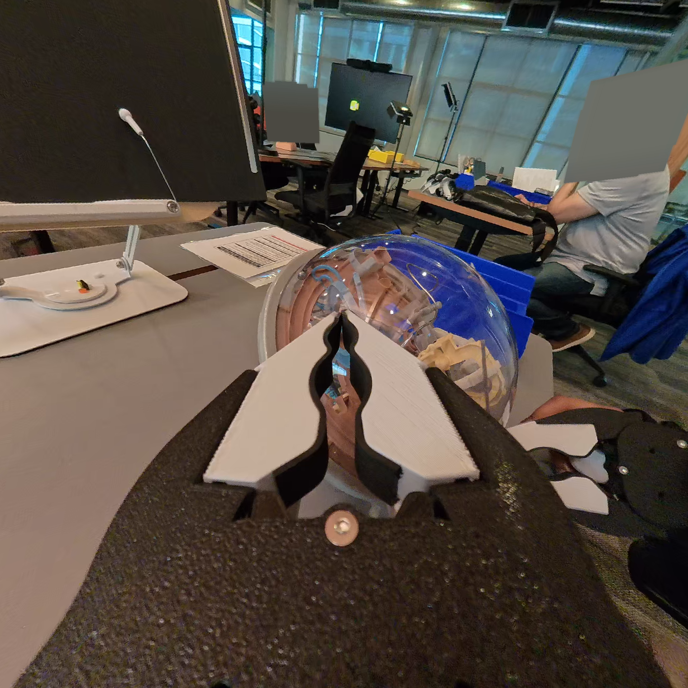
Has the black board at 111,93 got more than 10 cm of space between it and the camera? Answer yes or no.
Yes
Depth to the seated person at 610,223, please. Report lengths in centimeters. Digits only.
142.4
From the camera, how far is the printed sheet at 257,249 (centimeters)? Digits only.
63.3
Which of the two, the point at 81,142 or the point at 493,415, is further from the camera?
point at 81,142
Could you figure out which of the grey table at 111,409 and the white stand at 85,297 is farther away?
white stand
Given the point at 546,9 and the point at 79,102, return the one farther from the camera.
point at 546,9
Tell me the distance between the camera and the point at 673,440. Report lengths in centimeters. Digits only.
21.4
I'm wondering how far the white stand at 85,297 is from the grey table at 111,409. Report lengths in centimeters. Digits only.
19.3
